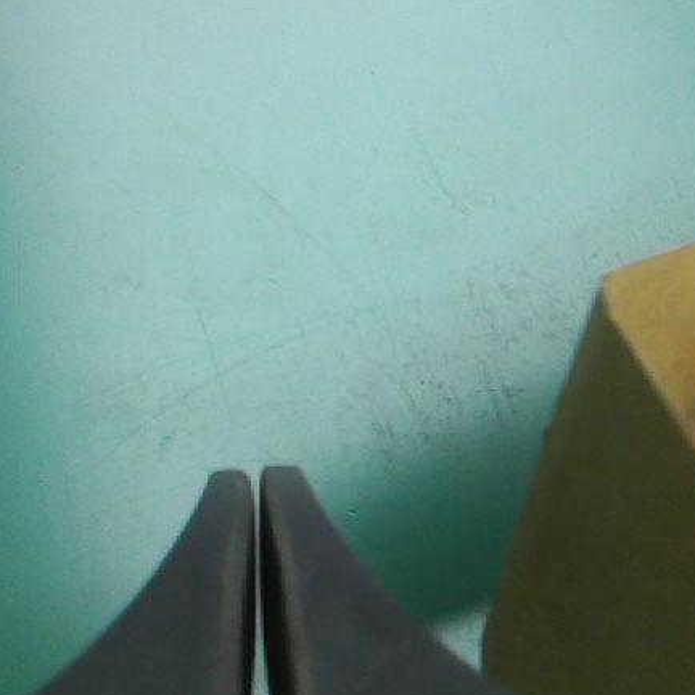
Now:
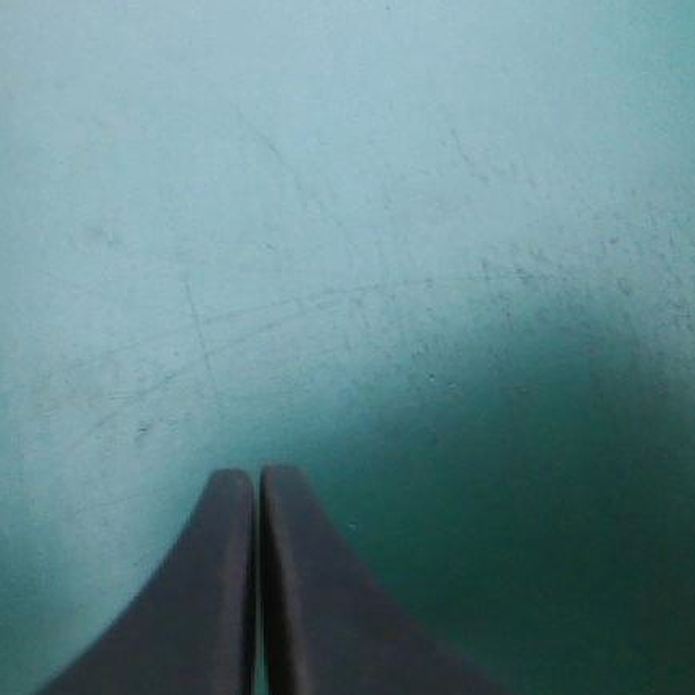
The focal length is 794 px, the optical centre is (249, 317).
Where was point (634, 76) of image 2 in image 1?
[610, 106]
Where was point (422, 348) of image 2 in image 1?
[412, 359]
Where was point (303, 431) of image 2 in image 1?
[305, 435]
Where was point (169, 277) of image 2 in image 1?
[185, 311]
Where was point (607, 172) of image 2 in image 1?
[585, 194]
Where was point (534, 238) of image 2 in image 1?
[516, 257]
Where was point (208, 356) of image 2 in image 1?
[220, 375]
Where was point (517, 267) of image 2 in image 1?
[500, 284]
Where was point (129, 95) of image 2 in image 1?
[148, 166]
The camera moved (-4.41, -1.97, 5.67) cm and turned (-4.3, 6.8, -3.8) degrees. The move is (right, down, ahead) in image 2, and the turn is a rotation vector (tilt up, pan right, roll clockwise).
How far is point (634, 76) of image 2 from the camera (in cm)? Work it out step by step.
Same point in image 1: (610, 106)
Lens distortion: small
Corrected for the turn = (610, 106) rotated by (4.3, -6.8, 3.8) degrees = (522, 73)
Shift in x = 522 − 634 = -112 px
Pixels from centre = 522 − 249 = 273 px
Depth = (focal length × move right − pixels from centre × move ahead) ÷ shift = (794 × (-4.41) − 273 × 5.67) ÷ (-112) = (-3501.54 − 1547.91) ÷ (-112) = -5049.45 ÷ (-112) = 45.1 cm
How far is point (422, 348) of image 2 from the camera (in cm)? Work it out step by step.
Same point in image 1: (412, 359)
Lens distortion: small
Corrected for the turn = (412, 359) rotated by (4.3, -6.8, 3.8) degrees = (314, 307)
Shift in x = 314 − 422 = -108 px
Pixels from centre = 314 − 249 = 65 px
Depth = (focal length × move right − pixels from centre × move ahead) ÷ shift = (794 × (-4.41) − 65 × 5.67) ÷ (-108) = (-3501.54 − 368.55) ÷ (-108) = -3870.09 ÷ (-108) = 35.8 cm
